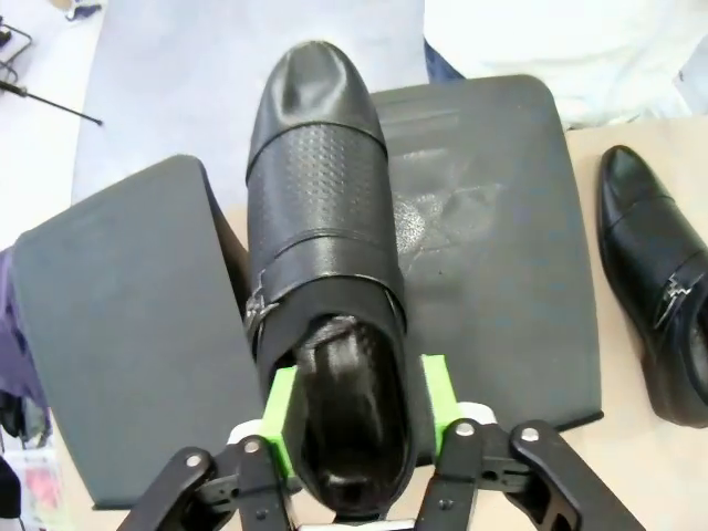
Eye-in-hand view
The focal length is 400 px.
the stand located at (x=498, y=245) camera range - 0.245 metres.
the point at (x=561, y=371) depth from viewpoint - 0.244 metres.
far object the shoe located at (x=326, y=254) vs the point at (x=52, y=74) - The point at (x=52, y=74).
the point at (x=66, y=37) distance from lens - 1.671 metres.
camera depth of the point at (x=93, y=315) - 0.261 metres.
